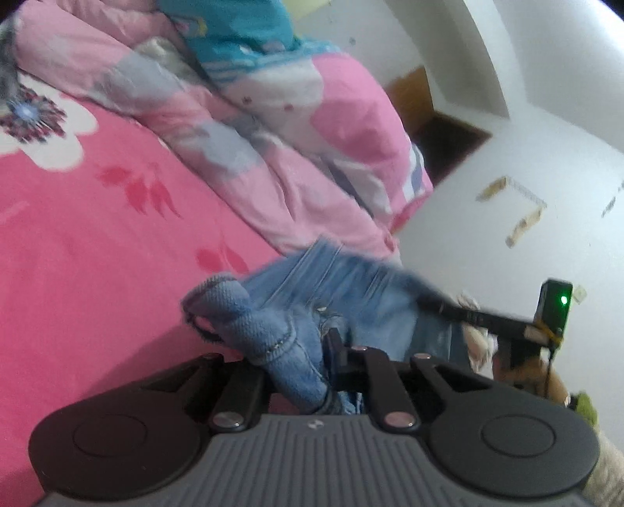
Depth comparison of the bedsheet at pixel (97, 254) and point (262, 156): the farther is point (262, 156).
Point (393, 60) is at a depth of 2.15 m.
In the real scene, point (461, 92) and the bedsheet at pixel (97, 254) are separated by 3.41 m, point to point.
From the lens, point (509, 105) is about 1.92 m away.
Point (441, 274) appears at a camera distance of 1.84 m.
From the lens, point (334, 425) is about 0.06 m away.
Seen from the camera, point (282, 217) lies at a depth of 0.58 m.
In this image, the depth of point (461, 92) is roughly 2.43 m.
